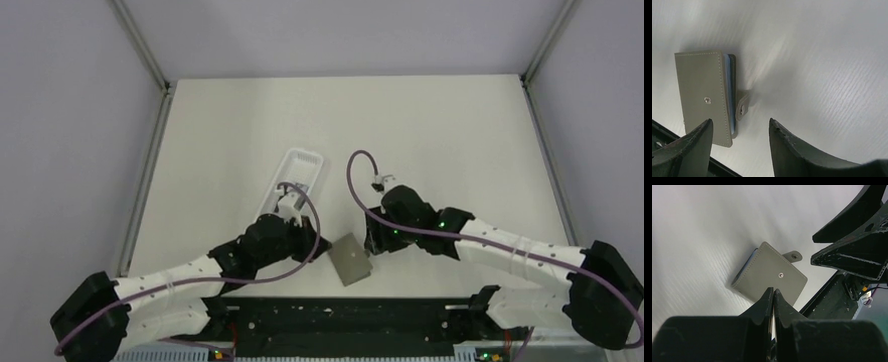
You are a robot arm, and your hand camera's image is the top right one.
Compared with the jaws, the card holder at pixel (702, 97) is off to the left.
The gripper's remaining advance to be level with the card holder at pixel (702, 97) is 4.6cm.
